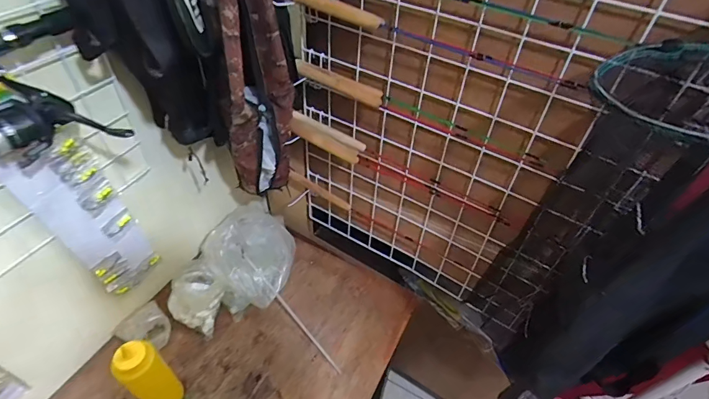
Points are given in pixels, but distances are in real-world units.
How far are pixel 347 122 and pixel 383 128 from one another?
79mm

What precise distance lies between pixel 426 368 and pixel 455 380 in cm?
10.8

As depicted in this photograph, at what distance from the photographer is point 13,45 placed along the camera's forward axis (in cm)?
42.2

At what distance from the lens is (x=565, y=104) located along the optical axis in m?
0.500

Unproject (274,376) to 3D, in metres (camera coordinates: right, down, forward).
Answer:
(-0.150, 0.330, 0.733)

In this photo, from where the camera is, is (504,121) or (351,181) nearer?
(504,121)

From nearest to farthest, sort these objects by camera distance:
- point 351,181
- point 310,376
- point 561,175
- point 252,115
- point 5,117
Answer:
1. point 5,117
2. point 561,175
3. point 252,115
4. point 310,376
5. point 351,181

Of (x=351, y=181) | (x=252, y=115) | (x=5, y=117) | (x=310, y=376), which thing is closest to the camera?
(x=5, y=117)

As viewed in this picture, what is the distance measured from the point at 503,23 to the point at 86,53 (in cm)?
50.9

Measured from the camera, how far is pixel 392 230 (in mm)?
864

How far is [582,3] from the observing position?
17.32 inches

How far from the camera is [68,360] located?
0.704 m

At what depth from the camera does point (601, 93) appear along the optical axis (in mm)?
351

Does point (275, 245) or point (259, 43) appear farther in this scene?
point (275, 245)

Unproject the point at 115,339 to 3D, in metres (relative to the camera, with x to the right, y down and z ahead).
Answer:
(-0.464, 0.271, 0.762)

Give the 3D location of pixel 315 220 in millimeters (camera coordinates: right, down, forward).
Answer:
(-100, 55, 1014)

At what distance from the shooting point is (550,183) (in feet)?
1.901

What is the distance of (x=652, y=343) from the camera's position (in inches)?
23.88

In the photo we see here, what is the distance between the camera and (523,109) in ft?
1.790

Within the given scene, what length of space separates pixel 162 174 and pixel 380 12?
482 millimetres

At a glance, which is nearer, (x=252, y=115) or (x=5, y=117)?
(x=5, y=117)

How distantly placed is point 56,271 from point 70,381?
0.810 feet

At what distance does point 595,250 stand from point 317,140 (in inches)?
19.11
